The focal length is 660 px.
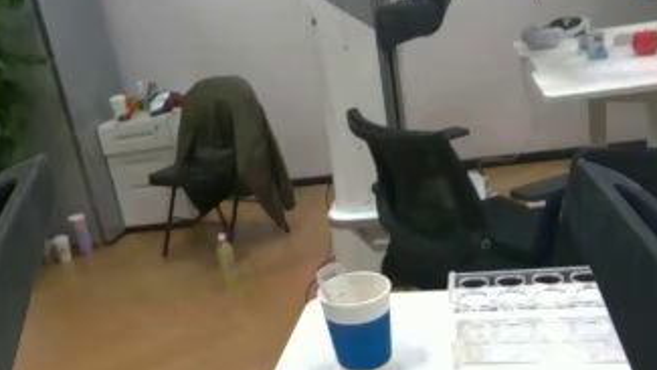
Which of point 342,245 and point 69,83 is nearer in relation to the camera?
point 342,245

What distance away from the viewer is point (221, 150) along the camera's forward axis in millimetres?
3083

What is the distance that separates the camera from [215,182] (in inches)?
121.83

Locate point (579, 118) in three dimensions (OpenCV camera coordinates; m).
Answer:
(1.276, -0.340, 3.519)

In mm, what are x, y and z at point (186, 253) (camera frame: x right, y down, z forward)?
(-679, 329, 3063)

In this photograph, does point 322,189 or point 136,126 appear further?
point 322,189

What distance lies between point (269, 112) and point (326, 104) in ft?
4.660

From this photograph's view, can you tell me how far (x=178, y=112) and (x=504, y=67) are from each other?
66.03 inches

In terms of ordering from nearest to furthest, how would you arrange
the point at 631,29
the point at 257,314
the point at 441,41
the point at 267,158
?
the point at 257,314 < the point at 631,29 < the point at 267,158 < the point at 441,41

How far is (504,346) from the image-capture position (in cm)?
70.9

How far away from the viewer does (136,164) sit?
3.363 meters

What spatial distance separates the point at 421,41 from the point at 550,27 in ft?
3.284

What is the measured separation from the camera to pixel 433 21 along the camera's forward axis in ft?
7.169

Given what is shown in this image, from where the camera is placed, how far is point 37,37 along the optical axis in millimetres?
3040

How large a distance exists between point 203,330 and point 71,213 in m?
1.402

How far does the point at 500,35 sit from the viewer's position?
11.215 feet

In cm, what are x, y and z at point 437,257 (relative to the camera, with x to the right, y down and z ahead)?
(22.9, 15.7, 142.9)

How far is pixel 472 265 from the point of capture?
1.371 m

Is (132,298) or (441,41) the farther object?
(441,41)

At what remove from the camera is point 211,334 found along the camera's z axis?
227.5 centimetres

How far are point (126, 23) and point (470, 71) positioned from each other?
1903 mm

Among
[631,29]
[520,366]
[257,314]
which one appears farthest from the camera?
[631,29]

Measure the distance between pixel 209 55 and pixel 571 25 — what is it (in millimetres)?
1906
